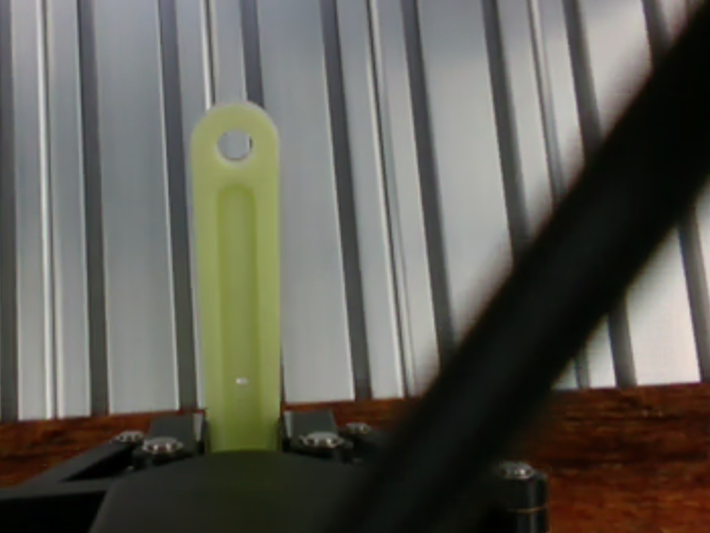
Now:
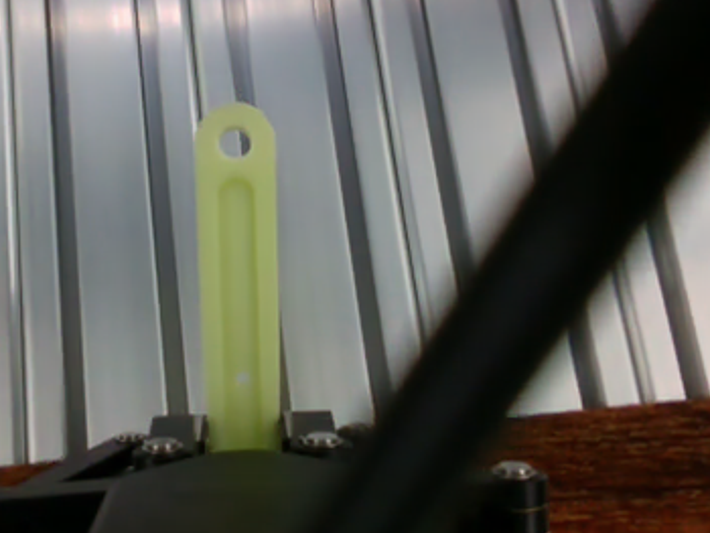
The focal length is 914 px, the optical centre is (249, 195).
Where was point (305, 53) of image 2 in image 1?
[309, 45]
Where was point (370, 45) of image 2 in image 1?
[368, 38]
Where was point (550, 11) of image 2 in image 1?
[528, 13]
